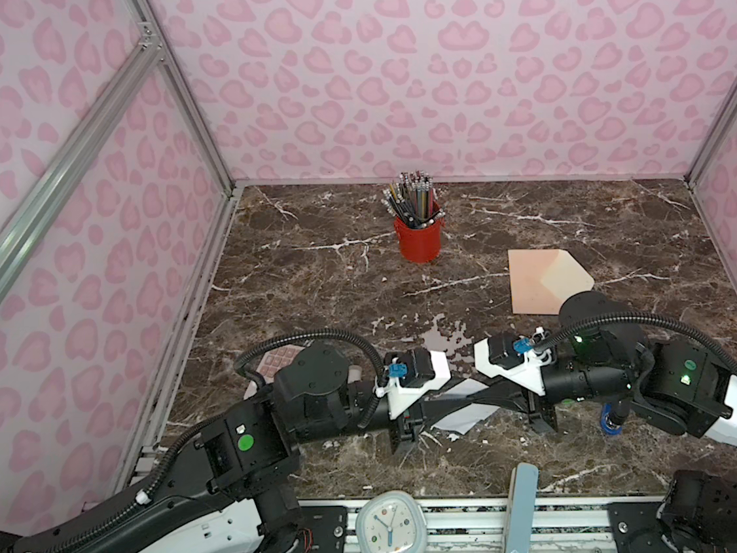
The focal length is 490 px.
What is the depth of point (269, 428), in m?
0.510
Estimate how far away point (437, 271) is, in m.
1.063
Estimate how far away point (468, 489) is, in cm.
79.3
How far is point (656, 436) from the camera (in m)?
0.843
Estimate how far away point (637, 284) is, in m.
1.040
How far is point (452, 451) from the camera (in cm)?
82.7
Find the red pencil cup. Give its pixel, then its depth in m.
(416, 249), 1.086 m
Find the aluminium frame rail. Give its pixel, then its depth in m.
(457, 533), 0.758 m
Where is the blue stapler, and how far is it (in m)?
(610, 429), 0.844 m
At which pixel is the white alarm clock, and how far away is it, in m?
(392, 527), 0.727 m
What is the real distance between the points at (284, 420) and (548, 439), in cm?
51.4
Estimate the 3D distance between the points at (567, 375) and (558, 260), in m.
0.548
